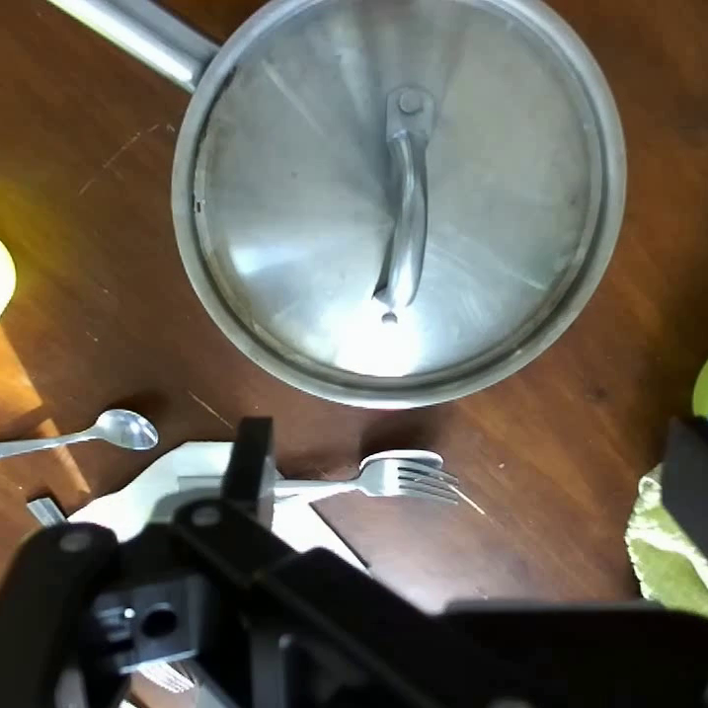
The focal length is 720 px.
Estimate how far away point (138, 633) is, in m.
0.11
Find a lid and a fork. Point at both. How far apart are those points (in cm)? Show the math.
Lid: at (312, 178), depth ≈ 30.0 cm
Fork: at (395, 479), depth ≈ 46.8 cm
Difference across the image ≈ 16.0 cm
Depth difference = 46.8 - 30.0 = 16.8 cm
Straight-line distance = √(difference across the image² + depth difference²) = √(16.0² + 16.8²) = 23.2 cm
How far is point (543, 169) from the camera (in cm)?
29.9
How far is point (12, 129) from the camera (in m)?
0.38
